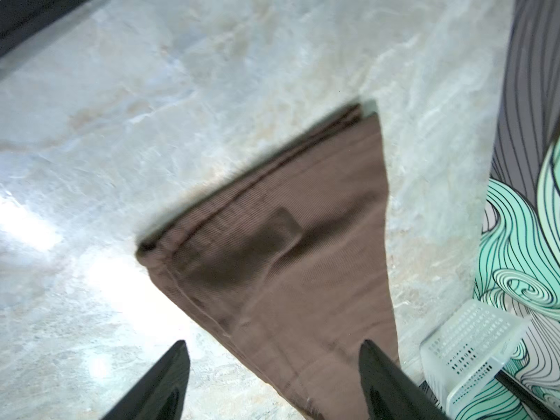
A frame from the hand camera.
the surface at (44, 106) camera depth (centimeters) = 12.0
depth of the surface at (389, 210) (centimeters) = 30.3
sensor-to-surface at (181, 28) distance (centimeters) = 13.4
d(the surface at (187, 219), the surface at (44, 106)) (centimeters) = 9.5
